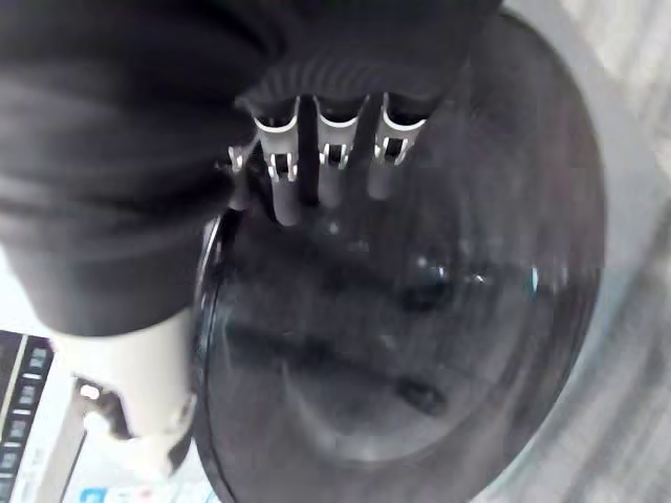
How far does point x=190, y=236 lie from the point of view of this shot in inches? A rough figure will do. Use a full sentence.
The range from the camera to point x=190, y=236 is 3 inches.
What's the depth to point x=152, y=422 in inches? A rough figure will do. Use a full sentence.
The z-distance from the camera to point x=152, y=422 is 4 inches.
Which one's nearer, point x=164, y=290 or point x=320, y=187? Use a full sentence.
In the depth comparison of point x=164, y=290 and point x=320, y=187, the closer one is point x=164, y=290.
